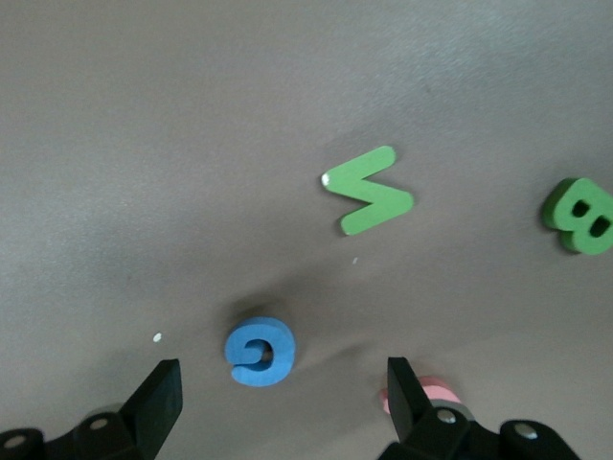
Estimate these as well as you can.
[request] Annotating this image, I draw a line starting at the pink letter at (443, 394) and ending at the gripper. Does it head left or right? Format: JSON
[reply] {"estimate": "left"}
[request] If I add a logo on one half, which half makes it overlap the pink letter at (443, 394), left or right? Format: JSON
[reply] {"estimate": "right"}
